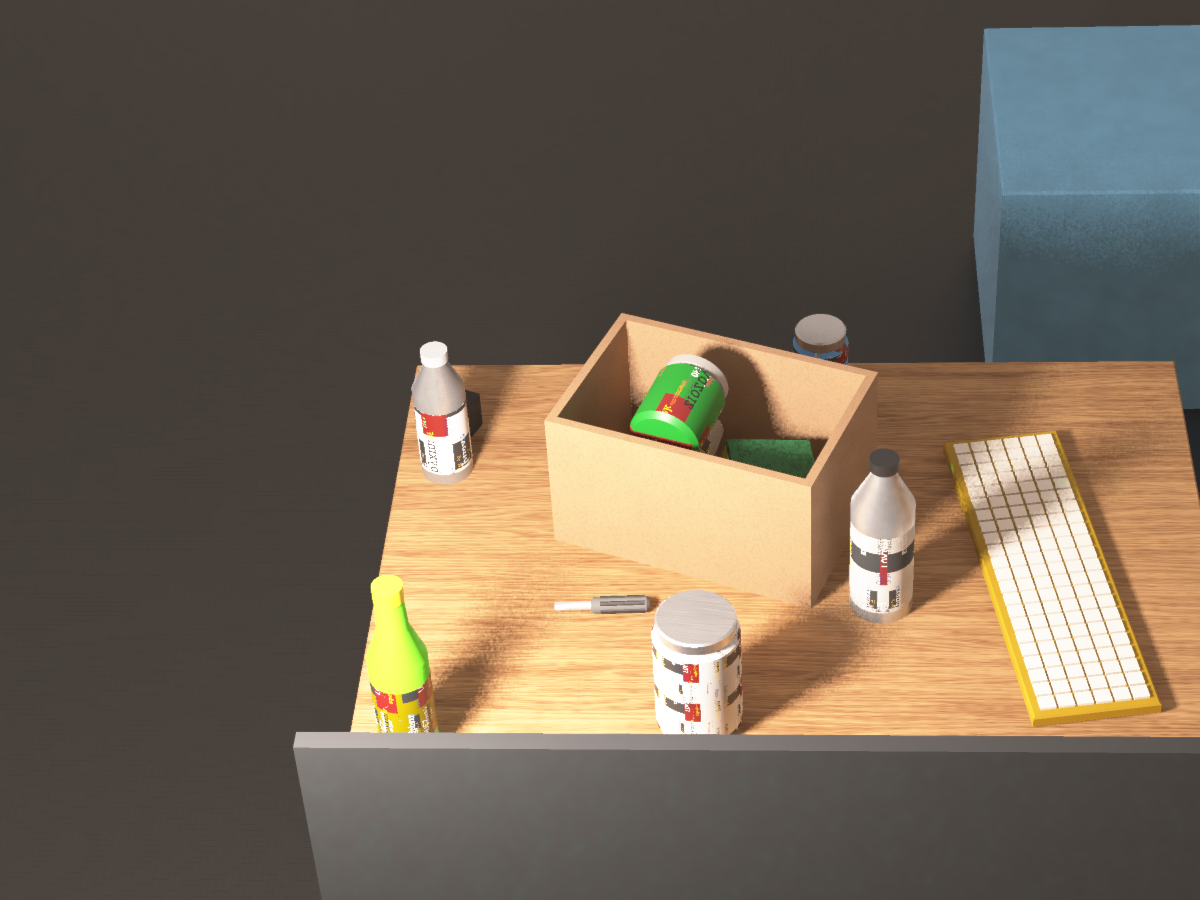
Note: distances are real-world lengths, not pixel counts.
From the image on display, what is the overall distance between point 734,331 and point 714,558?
1.585 metres

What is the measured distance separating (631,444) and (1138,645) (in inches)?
22.03

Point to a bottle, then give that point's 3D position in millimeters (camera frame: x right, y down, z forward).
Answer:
[441,418], at (-175, -35, 2820)

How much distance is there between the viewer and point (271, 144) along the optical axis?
4.775 metres

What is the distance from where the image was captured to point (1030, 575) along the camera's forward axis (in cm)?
269.3

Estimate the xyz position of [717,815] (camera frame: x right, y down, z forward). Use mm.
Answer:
(110, 341, 2380)

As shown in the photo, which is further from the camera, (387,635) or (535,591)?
(535,591)

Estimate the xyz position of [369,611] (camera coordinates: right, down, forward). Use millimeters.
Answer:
(-342, 240, 3789)

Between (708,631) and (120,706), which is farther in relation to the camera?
(120,706)

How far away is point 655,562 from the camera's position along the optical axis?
108.46 inches

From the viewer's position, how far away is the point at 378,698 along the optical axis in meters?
2.485

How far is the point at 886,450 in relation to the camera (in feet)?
8.462

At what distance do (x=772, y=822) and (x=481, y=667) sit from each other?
1.354 feet

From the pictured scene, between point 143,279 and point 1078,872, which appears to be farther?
point 143,279

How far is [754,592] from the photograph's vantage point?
2718 mm

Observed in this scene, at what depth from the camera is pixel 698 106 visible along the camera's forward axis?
4.798m

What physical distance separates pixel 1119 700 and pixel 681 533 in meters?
0.489

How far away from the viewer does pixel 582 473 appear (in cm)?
271.7
